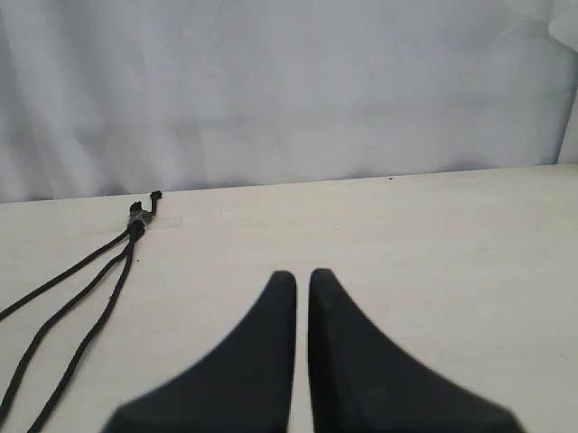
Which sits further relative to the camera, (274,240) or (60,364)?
(274,240)

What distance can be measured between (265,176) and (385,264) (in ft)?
1.024

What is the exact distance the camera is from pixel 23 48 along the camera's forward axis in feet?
2.129

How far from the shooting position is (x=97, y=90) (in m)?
0.681

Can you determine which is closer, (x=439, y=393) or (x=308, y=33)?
(x=439, y=393)

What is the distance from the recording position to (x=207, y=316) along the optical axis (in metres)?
0.448

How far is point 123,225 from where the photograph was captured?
2.129ft

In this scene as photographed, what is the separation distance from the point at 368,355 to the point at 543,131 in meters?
0.758

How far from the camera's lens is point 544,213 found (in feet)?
1.895

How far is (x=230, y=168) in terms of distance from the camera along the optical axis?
2.451 feet

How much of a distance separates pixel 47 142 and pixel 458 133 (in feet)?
2.165

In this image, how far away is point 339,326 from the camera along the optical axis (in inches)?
3.33

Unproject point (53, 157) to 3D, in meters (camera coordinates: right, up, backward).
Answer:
(-0.383, 0.068, -0.735)

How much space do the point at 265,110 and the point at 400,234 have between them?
0.290 meters

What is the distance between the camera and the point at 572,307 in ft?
1.364

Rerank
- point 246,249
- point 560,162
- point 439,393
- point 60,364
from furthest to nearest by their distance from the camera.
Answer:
1. point 560,162
2. point 246,249
3. point 60,364
4. point 439,393

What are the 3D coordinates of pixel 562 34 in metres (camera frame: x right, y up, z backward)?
(0.384, 0.230, -0.628)

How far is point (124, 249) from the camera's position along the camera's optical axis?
0.577 m

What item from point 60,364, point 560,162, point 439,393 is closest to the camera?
point 439,393

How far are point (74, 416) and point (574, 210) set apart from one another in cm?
60.3

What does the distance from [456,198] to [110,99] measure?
21.12 inches

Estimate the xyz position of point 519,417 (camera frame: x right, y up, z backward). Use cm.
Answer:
(16.5, -15.5, -31.9)

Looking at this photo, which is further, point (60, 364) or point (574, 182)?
point (574, 182)
